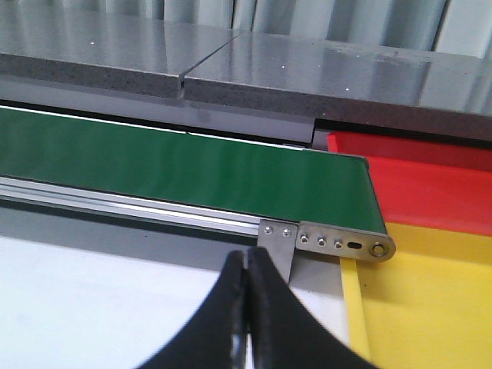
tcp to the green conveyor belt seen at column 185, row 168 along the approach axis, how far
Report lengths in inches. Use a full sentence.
The forward offset of the green conveyor belt seen at column 185, row 168 from the gripper's fingertips along the tool axis is 10.6 in.
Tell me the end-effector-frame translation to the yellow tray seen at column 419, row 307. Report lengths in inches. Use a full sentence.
It's 5.9 in to the right, 6.2 in down and 7.0 in forward in the gripper's frame.
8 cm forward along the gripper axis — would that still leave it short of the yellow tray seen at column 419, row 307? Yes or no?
yes
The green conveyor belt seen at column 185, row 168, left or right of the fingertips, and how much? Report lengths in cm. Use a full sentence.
To line the gripper up with the green conveyor belt seen at column 185, row 168, it needs to move 6.5 cm to the left.
